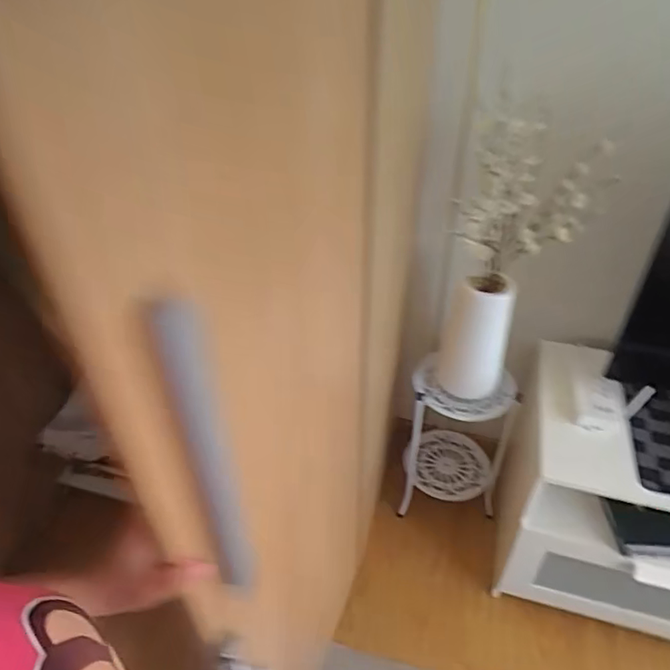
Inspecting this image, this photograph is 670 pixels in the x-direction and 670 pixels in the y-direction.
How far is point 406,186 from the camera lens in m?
0.595

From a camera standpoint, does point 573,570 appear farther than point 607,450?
Yes

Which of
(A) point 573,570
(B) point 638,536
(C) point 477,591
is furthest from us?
(C) point 477,591

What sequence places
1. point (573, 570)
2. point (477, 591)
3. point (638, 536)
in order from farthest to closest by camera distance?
1. point (477, 591)
2. point (573, 570)
3. point (638, 536)

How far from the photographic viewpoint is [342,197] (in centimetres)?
61.8

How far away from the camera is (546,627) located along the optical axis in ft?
3.881

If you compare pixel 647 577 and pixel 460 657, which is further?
pixel 460 657

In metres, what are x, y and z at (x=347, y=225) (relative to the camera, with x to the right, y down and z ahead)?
(0.017, -0.142, 0.672)

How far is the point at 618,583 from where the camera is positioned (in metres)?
1.050

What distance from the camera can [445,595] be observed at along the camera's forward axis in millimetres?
1220

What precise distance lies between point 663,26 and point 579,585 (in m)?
1.077

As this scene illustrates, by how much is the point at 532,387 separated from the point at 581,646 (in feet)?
1.997

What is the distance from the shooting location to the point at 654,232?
850 millimetres

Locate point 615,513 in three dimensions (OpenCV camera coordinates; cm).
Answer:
(51.6, 32.8, 95.1)

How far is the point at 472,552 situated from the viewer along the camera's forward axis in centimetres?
126.2

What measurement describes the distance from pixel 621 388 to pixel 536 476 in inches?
10.75

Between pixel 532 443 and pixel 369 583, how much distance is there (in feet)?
1.758

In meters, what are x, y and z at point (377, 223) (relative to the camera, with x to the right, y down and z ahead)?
(0.056, -0.145, 0.672)

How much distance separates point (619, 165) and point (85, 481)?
1.382 m

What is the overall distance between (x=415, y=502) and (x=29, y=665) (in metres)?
1.199

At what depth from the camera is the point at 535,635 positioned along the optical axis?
46.32 inches

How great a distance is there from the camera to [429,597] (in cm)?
122.0

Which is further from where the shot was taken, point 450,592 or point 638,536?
point 450,592
